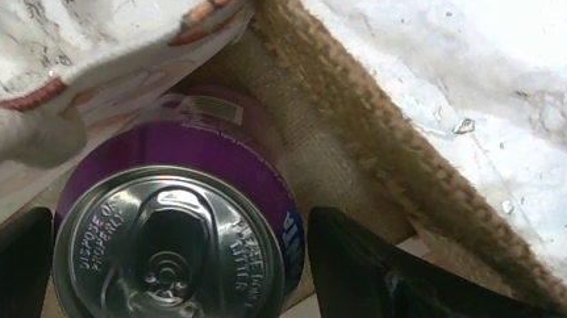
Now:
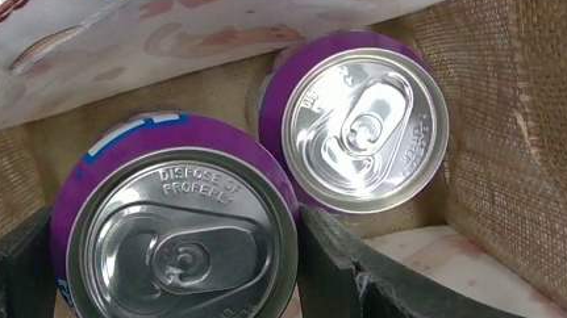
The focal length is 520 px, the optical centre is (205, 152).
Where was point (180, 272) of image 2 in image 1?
moved
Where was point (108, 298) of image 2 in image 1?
moved
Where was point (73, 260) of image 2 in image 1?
moved
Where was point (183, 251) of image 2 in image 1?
moved
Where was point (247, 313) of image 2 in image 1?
moved
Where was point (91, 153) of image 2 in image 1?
moved
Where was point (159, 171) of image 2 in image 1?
moved
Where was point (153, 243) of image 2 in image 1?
moved
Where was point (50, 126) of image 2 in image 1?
out of view
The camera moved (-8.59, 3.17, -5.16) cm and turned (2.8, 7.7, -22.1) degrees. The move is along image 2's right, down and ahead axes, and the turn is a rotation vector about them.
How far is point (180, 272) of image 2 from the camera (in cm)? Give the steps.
Same point in image 1: it moved, so can't triangulate
Depth by eye ≈ 11.9 cm
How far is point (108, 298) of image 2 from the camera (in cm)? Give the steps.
Same point in image 1: it moved, so can't triangulate
Depth by eye ≈ 11.9 cm
